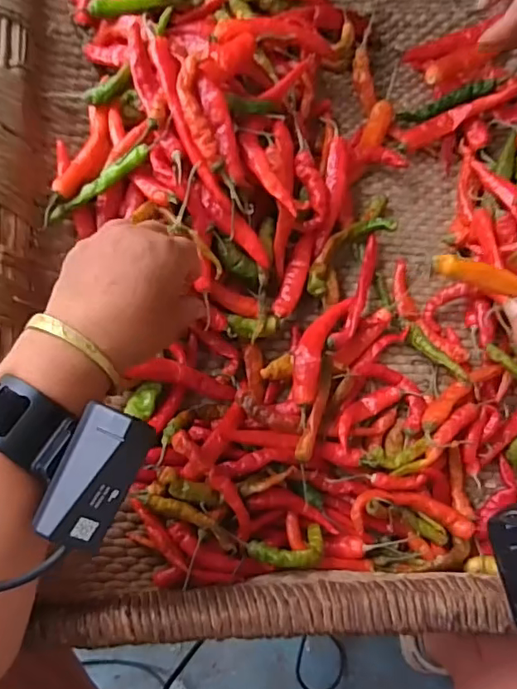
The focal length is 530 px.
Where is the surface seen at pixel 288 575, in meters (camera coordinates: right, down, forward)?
(0.021, 0.170, 0.351)

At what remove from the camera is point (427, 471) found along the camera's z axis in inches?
15.94

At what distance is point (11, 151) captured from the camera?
0.421 m

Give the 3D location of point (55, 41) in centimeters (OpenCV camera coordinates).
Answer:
(-16.9, -22.7, 51.0)

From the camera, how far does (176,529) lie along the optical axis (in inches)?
14.40

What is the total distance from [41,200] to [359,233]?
0.249 meters

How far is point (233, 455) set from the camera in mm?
408

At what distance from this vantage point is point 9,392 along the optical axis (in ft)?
0.846

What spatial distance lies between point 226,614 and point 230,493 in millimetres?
99

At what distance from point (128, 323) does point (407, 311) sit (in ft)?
0.861

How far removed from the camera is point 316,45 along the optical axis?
1.701 feet

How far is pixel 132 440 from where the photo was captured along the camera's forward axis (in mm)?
245

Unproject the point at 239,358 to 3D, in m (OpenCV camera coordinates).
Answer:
(-0.018, 0.023, 0.446)

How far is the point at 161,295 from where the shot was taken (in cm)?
31.1

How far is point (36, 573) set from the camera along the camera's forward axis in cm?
22.7

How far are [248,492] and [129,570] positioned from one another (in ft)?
0.351
